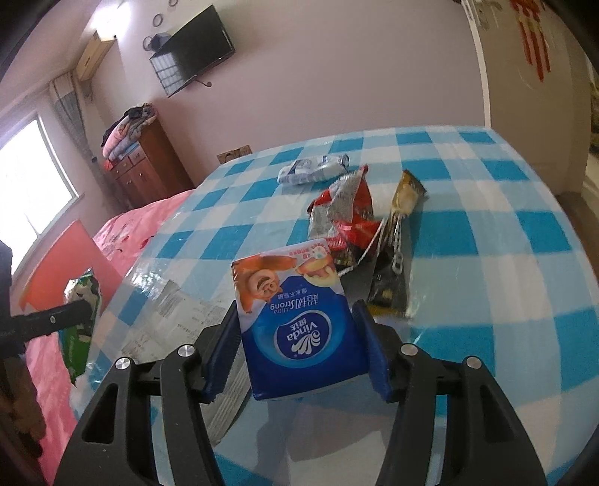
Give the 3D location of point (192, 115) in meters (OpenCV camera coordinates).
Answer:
(-0.879, -1.062, 1.474)

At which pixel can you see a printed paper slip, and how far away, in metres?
(179,310), 0.168 metres

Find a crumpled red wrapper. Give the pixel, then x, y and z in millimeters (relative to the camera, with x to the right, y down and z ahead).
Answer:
(344,212), at (34, -28, 184)

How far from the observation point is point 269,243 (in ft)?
0.763

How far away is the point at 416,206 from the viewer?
0.660 ft

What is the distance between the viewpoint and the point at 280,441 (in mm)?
99

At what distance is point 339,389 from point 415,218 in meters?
0.156

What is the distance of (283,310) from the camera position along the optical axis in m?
0.098

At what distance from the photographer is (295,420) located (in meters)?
0.107

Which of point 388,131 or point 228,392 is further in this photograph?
point 388,131

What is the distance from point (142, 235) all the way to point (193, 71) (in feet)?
4.108

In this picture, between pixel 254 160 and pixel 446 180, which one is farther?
pixel 254 160

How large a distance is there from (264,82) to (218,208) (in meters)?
1.290

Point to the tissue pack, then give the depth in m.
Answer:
[296,321], 0.095 m

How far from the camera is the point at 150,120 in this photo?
1458 mm

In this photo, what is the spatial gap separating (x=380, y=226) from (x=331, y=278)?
64 millimetres

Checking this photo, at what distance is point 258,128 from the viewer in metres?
1.447

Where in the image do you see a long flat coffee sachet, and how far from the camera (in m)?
[397,254], 0.146 m

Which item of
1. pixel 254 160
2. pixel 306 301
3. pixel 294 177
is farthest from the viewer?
pixel 254 160

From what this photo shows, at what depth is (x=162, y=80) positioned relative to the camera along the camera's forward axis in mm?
1182

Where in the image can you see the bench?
(505, 231)

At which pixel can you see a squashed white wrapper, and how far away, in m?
[310,170], 0.278 m

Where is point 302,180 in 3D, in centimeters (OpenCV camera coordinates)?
(0.0, -8.5, 28.4)
